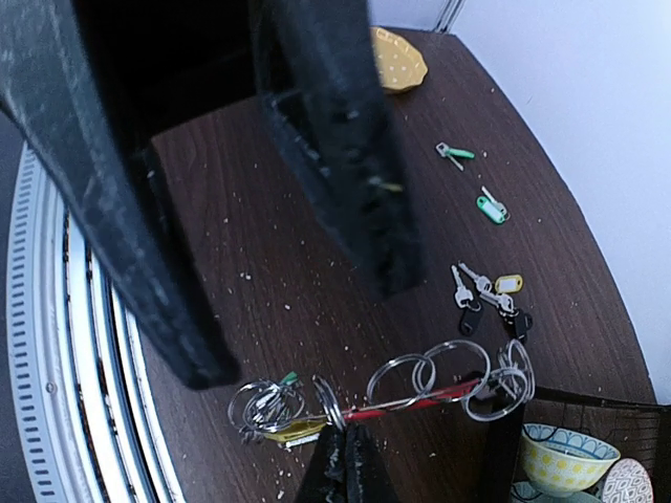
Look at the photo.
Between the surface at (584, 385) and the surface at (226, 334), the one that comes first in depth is the surface at (226, 334).
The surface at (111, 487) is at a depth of 23.2 cm.
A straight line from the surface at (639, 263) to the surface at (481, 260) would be 31.9 cm long.
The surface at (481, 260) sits 43.8 cm from the camera.
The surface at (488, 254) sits 44.5 cm from the camera.
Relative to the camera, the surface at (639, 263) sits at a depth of 45.2 cm.
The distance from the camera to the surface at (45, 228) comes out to 31.2 cm.
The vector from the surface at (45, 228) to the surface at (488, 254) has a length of 55.2 cm.
